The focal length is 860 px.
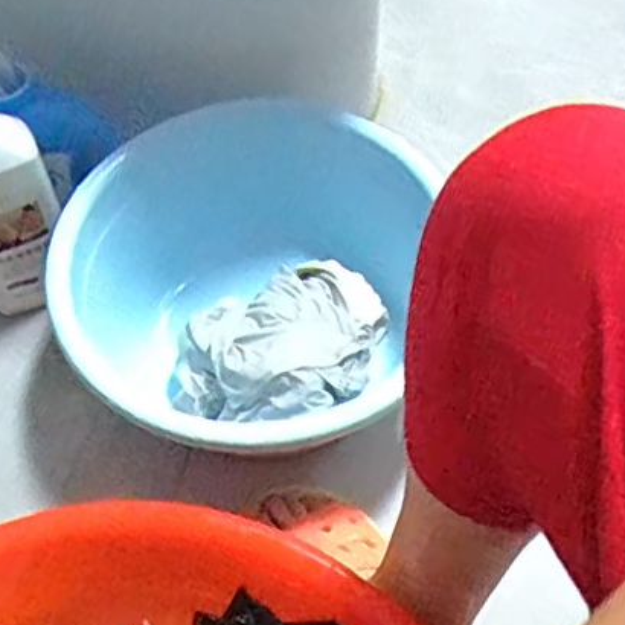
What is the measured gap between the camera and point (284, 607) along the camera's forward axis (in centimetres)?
57.9

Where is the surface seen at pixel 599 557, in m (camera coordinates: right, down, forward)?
(0.126, 0.108, 0.381)

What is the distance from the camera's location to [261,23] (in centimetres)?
88.3

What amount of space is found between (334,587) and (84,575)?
7.30 inches

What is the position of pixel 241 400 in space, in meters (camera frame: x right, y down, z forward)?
(-0.058, 0.071, 0.695)

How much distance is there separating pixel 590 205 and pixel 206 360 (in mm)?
439

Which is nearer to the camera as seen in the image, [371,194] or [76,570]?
[76,570]

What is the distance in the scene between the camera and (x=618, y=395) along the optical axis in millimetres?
340

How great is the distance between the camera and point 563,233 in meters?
0.376

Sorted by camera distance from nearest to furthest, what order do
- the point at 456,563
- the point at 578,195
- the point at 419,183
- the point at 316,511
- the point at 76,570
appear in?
the point at 578,195, the point at 456,563, the point at 76,570, the point at 316,511, the point at 419,183

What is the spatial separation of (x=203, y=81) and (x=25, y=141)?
237 mm

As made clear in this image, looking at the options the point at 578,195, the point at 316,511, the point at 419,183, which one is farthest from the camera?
the point at 419,183

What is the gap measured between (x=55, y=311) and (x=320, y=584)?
1.034ft

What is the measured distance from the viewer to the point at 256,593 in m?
0.597

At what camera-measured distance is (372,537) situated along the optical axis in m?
0.699

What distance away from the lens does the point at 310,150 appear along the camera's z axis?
0.841 m

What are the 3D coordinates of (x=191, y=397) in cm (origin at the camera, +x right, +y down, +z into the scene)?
(-11.5, 8.0, 80.6)

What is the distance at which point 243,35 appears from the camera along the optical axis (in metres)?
0.890

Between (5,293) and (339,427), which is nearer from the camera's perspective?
(339,427)

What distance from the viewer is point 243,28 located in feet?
2.899

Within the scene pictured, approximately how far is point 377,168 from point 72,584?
45.7cm

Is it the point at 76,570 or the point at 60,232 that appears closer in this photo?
the point at 76,570

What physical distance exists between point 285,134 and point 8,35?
0.266m
